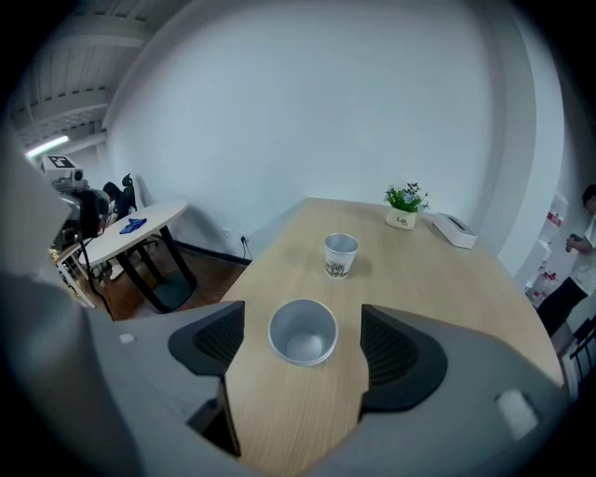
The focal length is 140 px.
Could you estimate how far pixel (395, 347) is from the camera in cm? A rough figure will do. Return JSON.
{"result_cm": 5}
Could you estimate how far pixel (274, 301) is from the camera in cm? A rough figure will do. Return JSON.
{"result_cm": 27}
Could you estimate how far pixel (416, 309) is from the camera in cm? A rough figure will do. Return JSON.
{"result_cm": 22}
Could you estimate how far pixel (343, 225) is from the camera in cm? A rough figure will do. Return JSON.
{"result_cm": 53}
